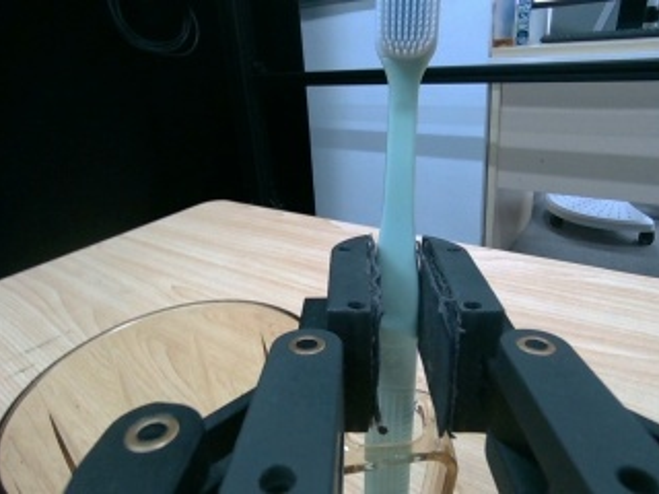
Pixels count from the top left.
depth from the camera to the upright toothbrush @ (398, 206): 0.098 m.
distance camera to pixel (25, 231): 1.141 m.
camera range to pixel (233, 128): 1.563 m.
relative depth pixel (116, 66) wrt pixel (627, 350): 0.994 m.
